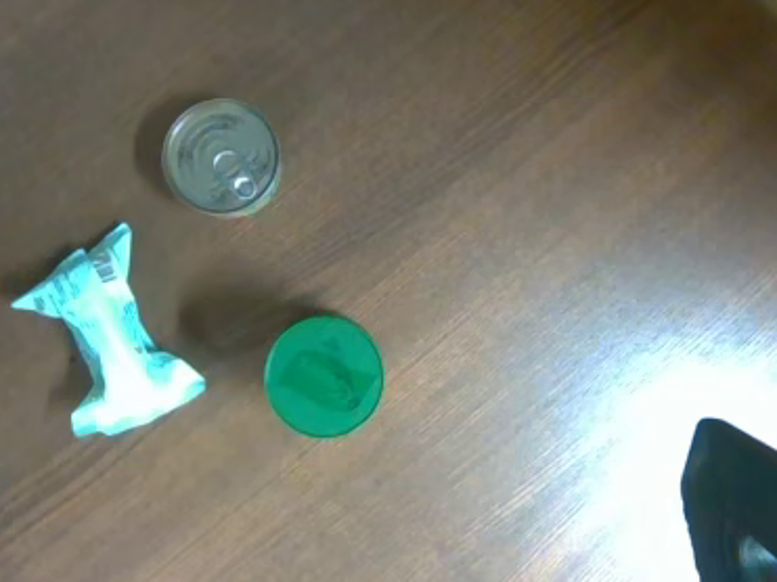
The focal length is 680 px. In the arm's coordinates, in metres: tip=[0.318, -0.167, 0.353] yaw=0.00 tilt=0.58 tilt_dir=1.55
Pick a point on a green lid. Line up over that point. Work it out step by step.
Green lid: at (327, 367)
Going straight down, the gripper lands at: (335, 348)
Gap right in the image: about -0.004 m
Gap up in the image: about -0.010 m
Image right, in the arm's axes = (cos(yaw), sin(yaw)) = (cos(0.00), sin(0.00)) = (1.000, 0.000)
Image up, in the arm's axes = (-sin(yaw), cos(yaw)) = (0.000, 1.000)
Move = gap right * image right + gap up * image up = -0.004 * (1.000, 0.000) + (-0.010) * (0.000, 1.000) = (-0.004, -0.010) m
Target = tip + move = (0.318, -0.167) + (-0.004, -0.010) = (0.314, -0.177) m
Length of the move = sqrt((-0.004)^2 + (-0.010)^2) = 0.011 m
Lined up already (within 0.02 m)? 0.011 < 0.02, so yes
